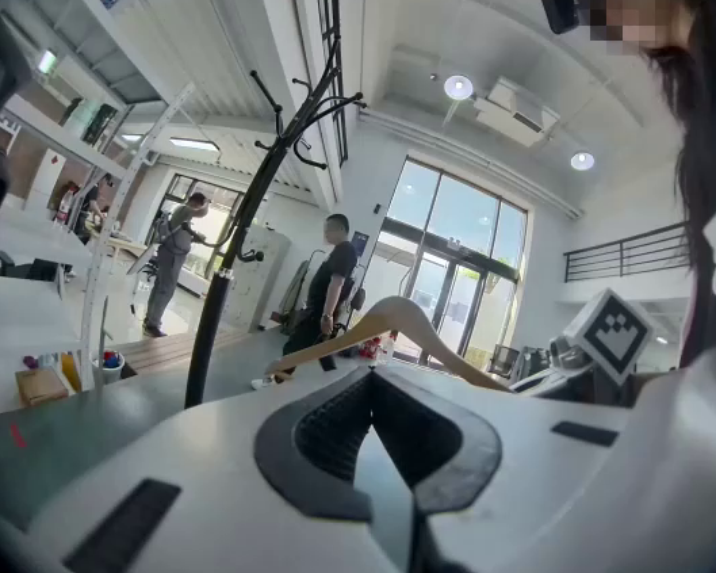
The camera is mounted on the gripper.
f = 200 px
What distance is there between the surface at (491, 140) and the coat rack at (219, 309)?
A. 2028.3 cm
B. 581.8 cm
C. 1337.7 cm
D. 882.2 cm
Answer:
B. 581.8 cm
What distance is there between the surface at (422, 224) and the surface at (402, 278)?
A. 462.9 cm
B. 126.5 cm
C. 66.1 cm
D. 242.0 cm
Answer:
B. 126.5 cm
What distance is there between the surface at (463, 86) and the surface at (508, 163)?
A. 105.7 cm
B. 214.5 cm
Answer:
B. 214.5 cm
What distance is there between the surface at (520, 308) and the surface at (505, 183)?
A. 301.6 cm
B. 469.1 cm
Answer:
A. 301.6 cm
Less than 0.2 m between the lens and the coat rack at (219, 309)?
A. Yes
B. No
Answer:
B. No
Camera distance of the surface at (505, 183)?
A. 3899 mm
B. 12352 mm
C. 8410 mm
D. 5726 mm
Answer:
A. 3899 mm
